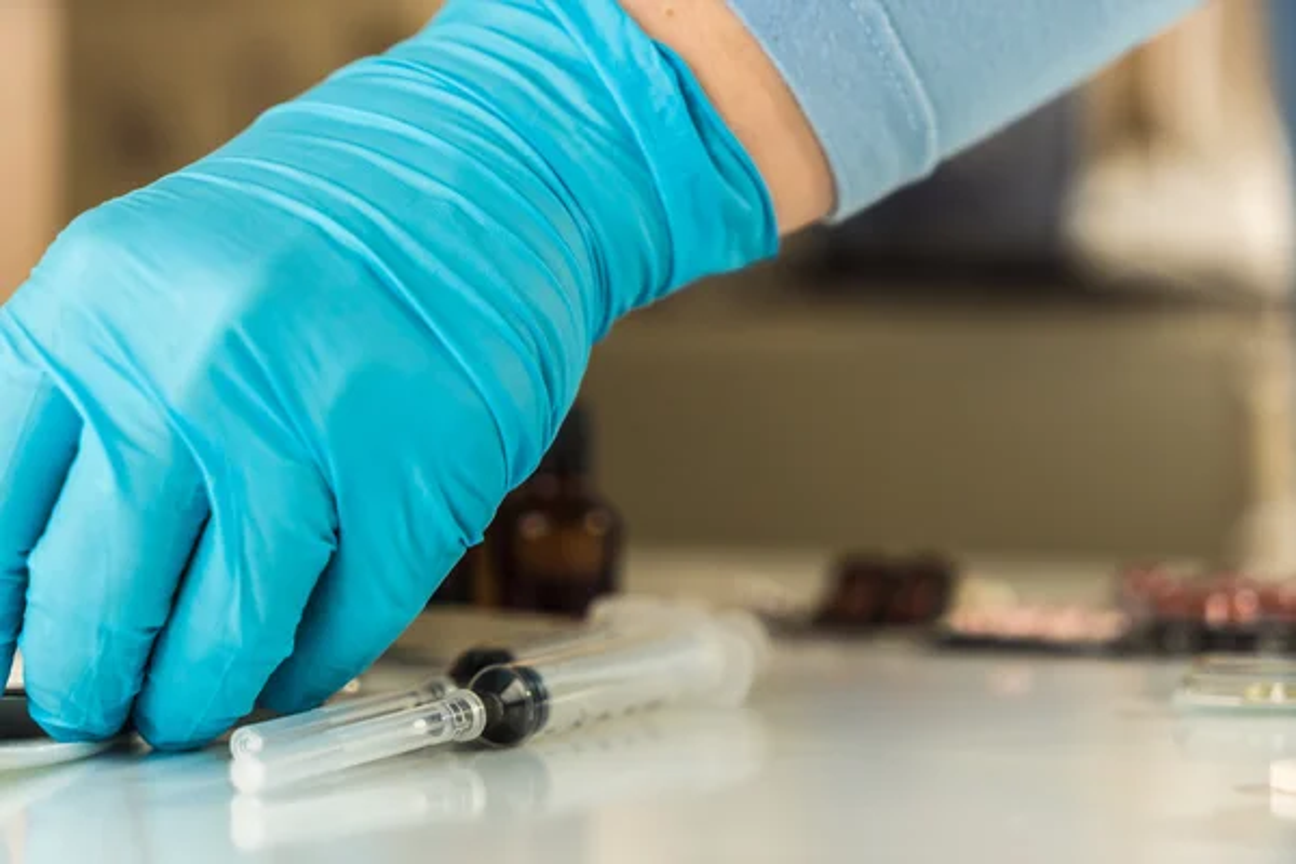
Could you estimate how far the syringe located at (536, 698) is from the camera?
376 mm
